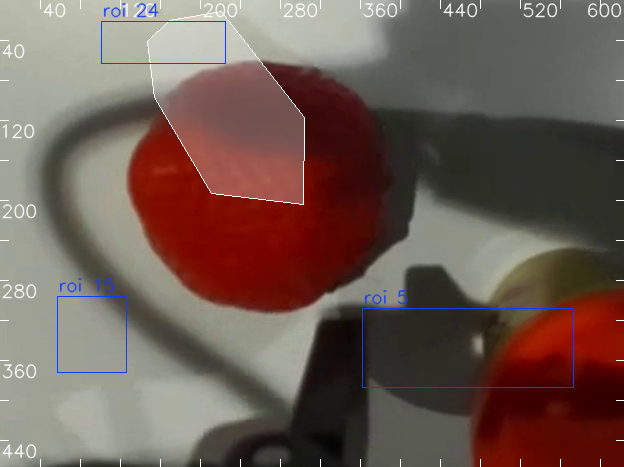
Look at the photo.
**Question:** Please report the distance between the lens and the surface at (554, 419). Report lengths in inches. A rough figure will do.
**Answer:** The camera is separated from the surface at (554, 419) by 6in.

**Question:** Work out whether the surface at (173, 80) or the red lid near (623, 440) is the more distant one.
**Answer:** From the camera's viewpoint, the farther of the surface at (173, 80) and the red lid near (623, 440) is the surface at (173, 80).

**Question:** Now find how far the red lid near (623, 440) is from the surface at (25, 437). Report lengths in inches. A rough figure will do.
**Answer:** The distance of the surface at (25, 437) from the red lid near (623, 440) is about 5in.

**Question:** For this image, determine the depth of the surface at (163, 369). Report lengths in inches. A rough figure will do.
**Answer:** The z-distance from the camera to the surface at (163, 369) is 9in.

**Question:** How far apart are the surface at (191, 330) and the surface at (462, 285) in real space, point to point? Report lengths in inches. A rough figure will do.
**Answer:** The estimated distance from the surface at (462, 285) to the surface at (191, 330) is 2in.

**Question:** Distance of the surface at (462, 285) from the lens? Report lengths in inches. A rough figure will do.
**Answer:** As far as I can tell, the surface at (462, 285) is 8in from the camera.

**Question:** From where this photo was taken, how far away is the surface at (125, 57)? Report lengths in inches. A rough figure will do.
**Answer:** The surface at (125, 57) lies at roughly 8in from the camera.

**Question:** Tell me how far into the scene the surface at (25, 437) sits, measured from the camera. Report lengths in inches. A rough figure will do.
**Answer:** Looking through the camera, the surface at (25, 437) is about 9in away.

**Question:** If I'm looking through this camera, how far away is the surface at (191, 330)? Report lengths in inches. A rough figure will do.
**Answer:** The estimated depth of the surface at (191, 330) from the camera is 9in.

